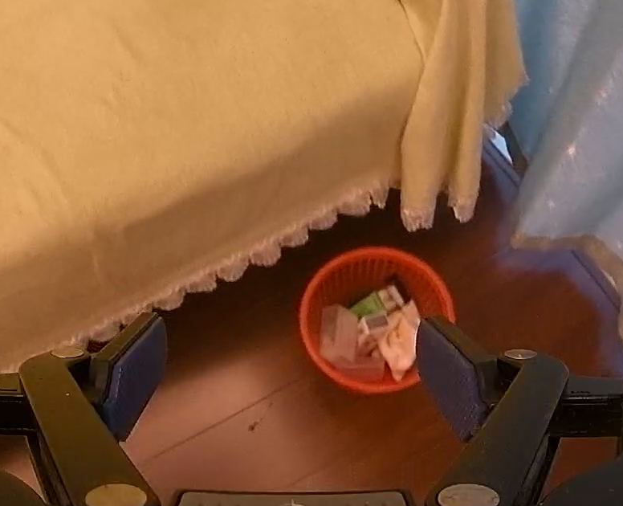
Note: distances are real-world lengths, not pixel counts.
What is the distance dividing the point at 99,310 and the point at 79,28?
342 millimetres

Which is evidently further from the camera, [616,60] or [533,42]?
[533,42]

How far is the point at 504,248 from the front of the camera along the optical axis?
2.651ft

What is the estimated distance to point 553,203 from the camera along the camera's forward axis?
0.640m

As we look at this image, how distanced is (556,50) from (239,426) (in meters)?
0.693

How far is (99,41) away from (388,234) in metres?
0.517

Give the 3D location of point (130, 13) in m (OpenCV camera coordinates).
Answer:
(-0.220, -0.286, 0.545)

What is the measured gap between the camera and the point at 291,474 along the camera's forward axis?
70.1 centimetres

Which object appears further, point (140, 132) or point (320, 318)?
point (320, 318)

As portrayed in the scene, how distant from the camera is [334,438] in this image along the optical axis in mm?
720

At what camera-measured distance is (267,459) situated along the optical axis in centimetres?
70.8

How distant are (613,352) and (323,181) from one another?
560 millimetres

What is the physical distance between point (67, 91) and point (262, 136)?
9.09 inches

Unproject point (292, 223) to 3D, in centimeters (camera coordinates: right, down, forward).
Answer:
(-2.3, -3.6, 63.1)

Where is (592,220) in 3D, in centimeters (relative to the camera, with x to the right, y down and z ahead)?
(38.1, -3.2, 62.4)

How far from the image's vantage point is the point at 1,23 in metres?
0.532

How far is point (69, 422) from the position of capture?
74 mm

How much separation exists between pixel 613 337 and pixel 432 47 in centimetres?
56.3

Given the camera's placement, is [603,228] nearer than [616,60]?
No

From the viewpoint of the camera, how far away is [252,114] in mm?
521

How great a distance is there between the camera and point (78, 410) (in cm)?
7.8
